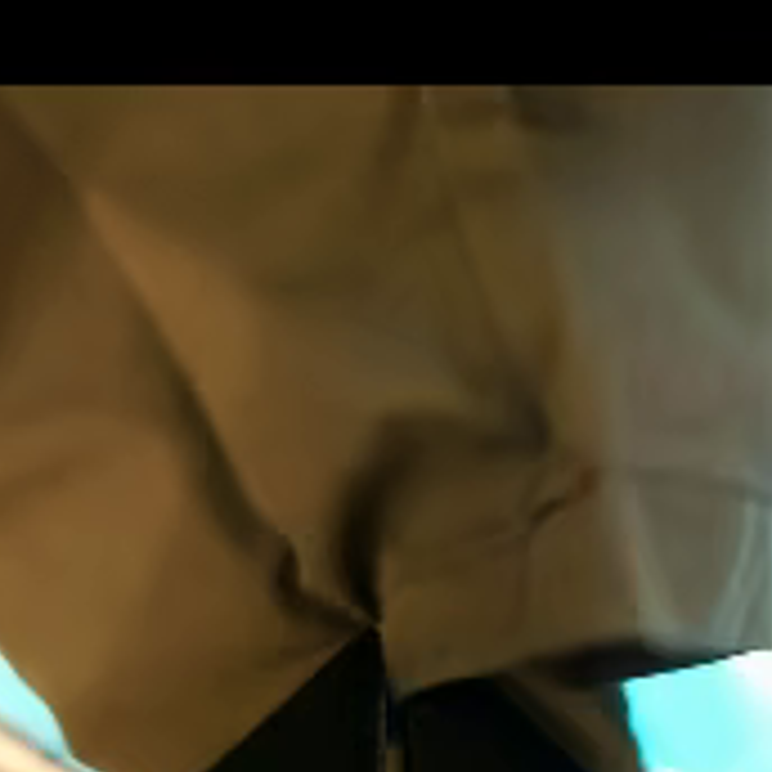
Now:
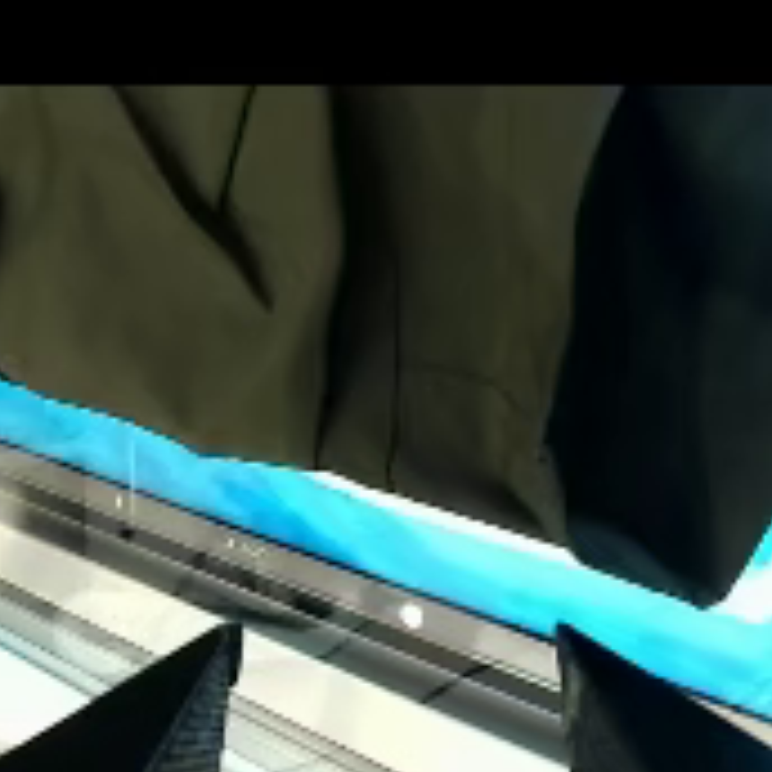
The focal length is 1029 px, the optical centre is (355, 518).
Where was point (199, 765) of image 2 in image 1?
on the gripper
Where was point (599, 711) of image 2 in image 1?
on the gripper
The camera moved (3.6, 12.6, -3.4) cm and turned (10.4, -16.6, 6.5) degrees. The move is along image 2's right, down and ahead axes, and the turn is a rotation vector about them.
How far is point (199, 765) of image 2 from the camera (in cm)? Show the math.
Match in image 1: it moves with the camera, so can't triangulate
Depth by eye ≈ 14.6 cm
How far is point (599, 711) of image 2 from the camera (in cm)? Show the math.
Match in image 1: it moves with the camera, so can't triangulate
Depth by eye ≈ 14.0 cm
